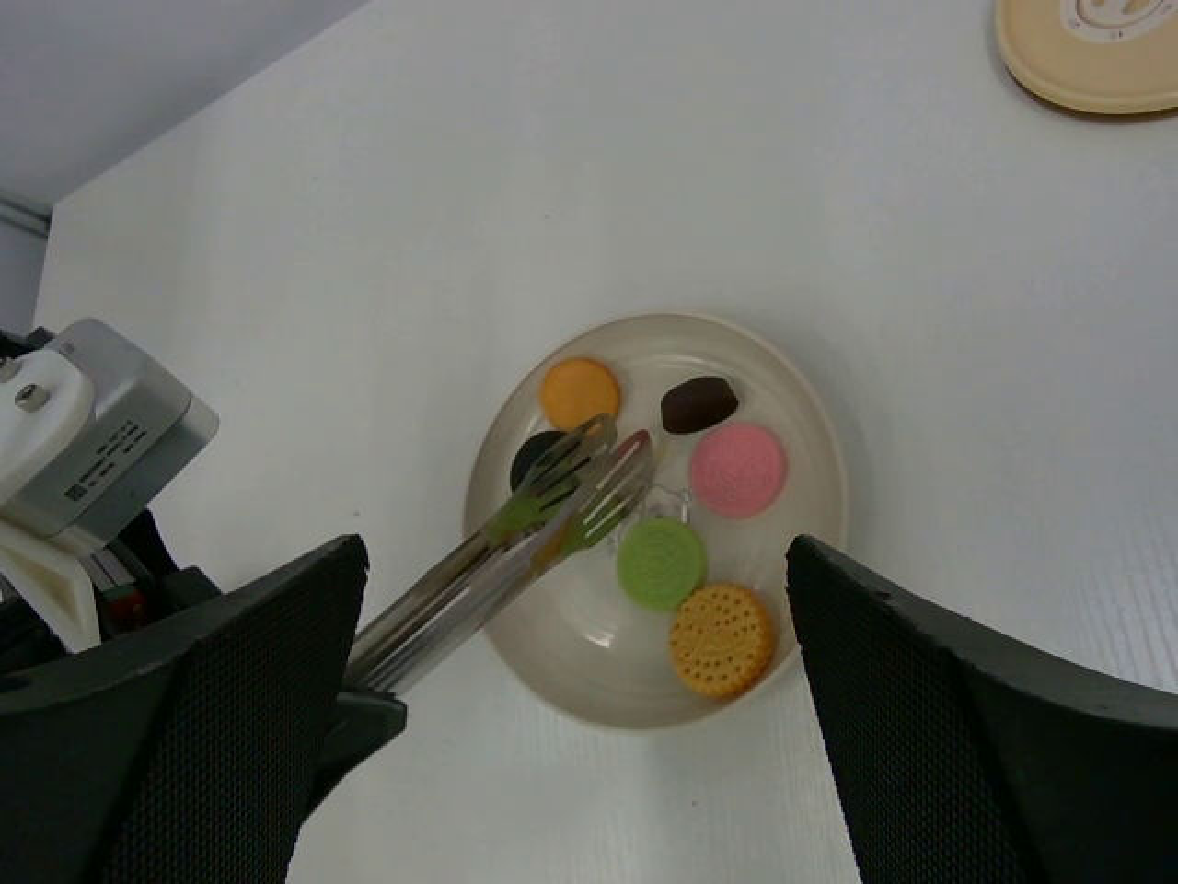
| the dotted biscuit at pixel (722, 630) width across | 1.8 inches. |
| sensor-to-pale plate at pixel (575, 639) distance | 14.2 inches. |
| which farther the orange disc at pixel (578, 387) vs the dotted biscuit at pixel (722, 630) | The orange disc. |
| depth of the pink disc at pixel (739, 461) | 13.1 inches. |
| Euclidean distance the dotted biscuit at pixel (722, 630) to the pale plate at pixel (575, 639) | 3.3 inches. |
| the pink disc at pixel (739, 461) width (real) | 1.7 inches. |
